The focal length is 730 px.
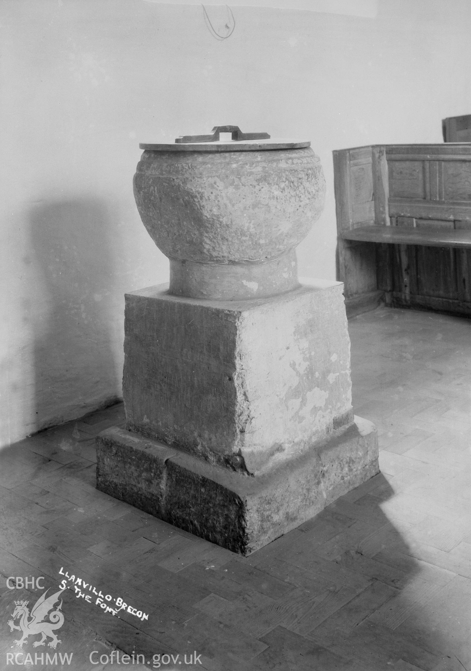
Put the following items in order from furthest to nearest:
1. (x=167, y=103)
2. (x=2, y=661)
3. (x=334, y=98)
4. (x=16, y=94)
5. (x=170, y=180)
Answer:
(x=334, y=98) → (x=167, y=103) → (x=16, y=94) → (x=170, y=180) → (x=2, y=661)

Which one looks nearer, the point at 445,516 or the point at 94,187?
the point at 445,516

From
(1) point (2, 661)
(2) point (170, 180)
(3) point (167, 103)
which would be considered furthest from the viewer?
(3) point (167, 103)

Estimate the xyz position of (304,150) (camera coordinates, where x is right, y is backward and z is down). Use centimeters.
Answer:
(24, -249, -63)

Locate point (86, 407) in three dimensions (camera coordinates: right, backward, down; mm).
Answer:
(-762, -3721, 371)

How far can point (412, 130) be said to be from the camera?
5656 mm

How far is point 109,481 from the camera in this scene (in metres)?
2.85

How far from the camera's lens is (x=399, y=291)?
5.43 meters

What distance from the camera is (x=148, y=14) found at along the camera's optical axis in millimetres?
3631

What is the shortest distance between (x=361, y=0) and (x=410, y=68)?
2.41 ft

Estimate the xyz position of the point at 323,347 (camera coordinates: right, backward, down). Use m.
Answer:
(0.33, -2.70, 0.04)

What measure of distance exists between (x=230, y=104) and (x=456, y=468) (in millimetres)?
2414

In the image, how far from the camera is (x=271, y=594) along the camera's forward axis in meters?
2.18

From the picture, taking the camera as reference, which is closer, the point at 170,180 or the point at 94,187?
the point at 170,180

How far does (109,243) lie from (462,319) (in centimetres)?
259

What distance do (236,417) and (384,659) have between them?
0.88 metres

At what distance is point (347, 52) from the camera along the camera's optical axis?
16.2 ft

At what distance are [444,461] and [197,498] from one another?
1100 millimetres

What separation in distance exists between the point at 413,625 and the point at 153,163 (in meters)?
1.64

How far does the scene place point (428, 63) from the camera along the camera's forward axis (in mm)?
5723

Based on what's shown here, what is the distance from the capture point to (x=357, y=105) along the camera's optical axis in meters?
5.07

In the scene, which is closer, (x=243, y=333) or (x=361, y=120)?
(x=243, y=333)

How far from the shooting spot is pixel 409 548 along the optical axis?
2.39 m
